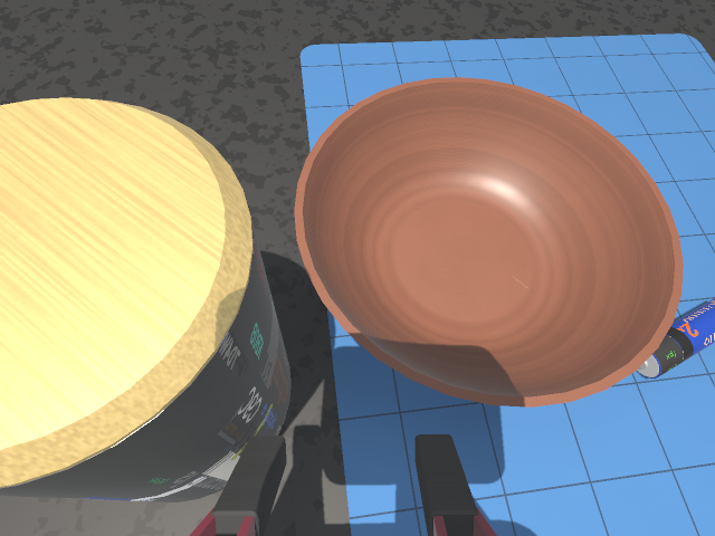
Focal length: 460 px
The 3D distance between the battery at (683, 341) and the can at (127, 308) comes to 19.6 cm.
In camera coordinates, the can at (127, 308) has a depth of 7.0 cm.
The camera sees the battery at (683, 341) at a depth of 17.8 cm.
